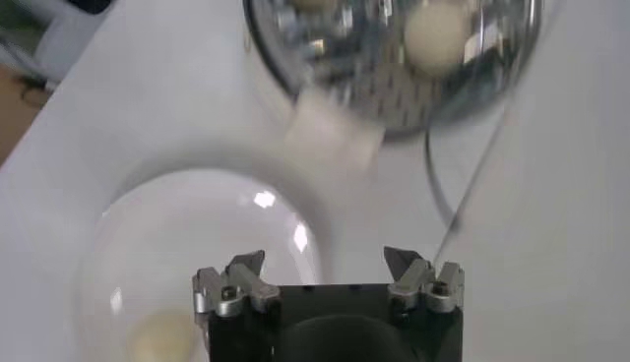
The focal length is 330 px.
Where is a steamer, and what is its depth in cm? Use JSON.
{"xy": [325, 60], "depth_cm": 34.0}
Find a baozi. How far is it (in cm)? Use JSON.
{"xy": [158, 336], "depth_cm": 42.2}
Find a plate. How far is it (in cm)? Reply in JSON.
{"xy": [198, 226], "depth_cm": 43.8}
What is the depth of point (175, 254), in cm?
43.3
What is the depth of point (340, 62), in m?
0.345
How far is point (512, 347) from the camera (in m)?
0.585
